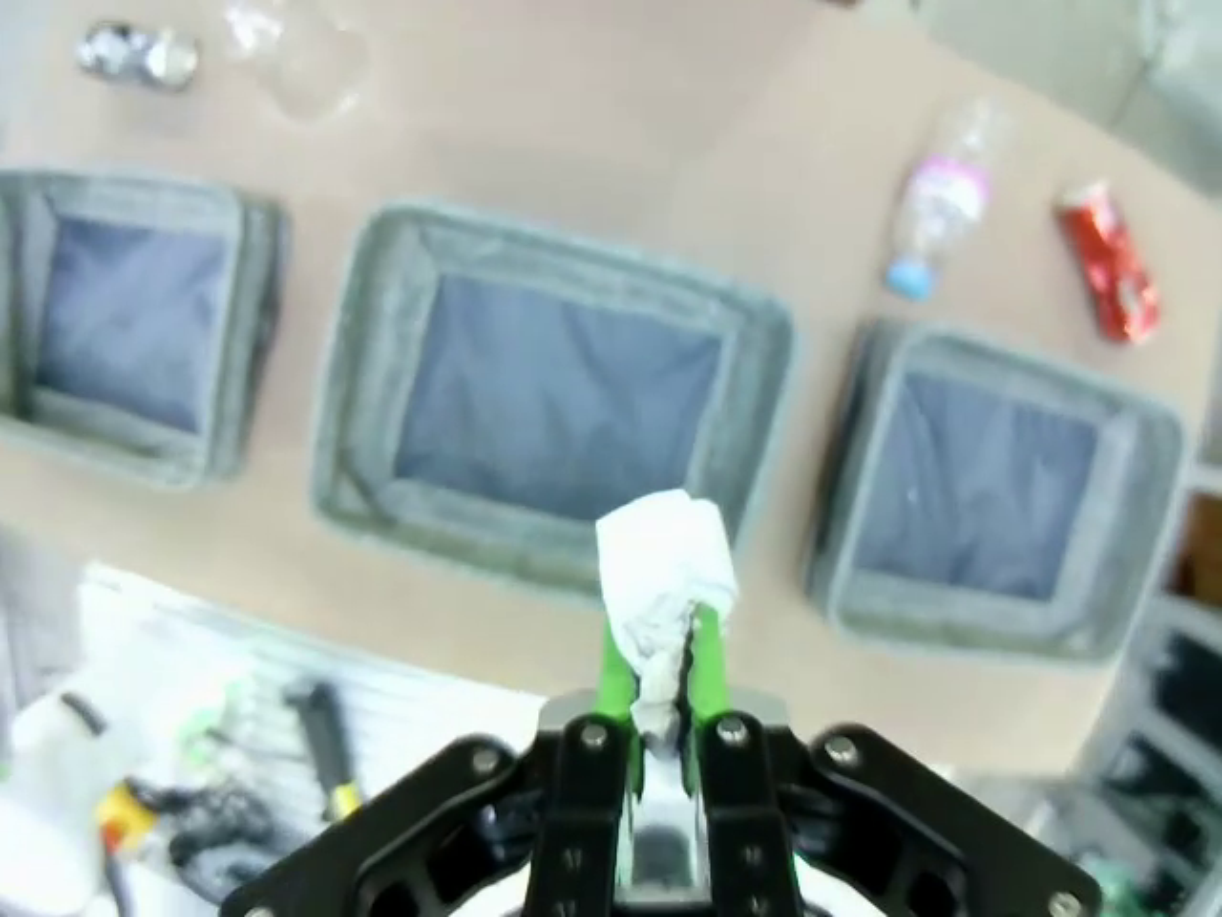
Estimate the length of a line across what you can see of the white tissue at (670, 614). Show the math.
True size ≈ 2.7 cm
Edges: (611, 629), (735, 598)
Size in the image = √((735 - 611)² + (629 - 598)²) = 128 px
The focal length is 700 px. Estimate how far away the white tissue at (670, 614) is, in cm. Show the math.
Depth = focal length · true size / size in the image = 700 · 2.7 / 128 = 14.8 cm
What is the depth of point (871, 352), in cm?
46.8
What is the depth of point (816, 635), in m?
0.531
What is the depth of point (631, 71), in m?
0.452
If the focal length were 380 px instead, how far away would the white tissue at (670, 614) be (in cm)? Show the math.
Depth = focal length · true size / size in the image = 380 · 2.7 / 128 = 8.0 cm
